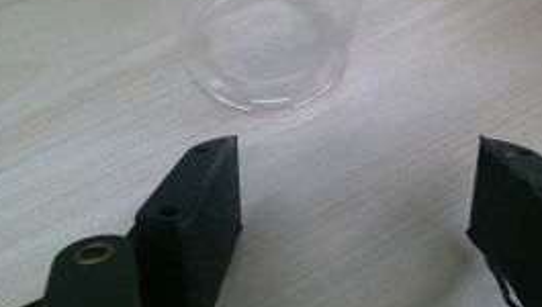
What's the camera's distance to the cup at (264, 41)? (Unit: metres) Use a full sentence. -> The distance from the camera to the cup at (264, 41) comes out to 0.097 m.
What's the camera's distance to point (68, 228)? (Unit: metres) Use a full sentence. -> The distance from the camera to point (68, 228) comes out to 0.114 m.
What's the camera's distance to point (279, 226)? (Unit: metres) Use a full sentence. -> The distance from the camera to point (279, 226) comes out to 0.111 m.
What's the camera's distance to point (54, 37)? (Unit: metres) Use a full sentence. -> The distance from the camera to point (54, 37) comes out to 0.141 m.
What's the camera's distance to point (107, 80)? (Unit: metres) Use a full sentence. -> The distance from the camera to point (107, 80) comes out to 0.133 m.
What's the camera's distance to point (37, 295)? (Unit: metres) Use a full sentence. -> The distance from the camera to point (37, 295) comes out to 0.107 m.
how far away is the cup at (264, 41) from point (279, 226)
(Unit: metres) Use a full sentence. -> From point (279, 226) to the cup at (264, 41) it is 0.045 m.
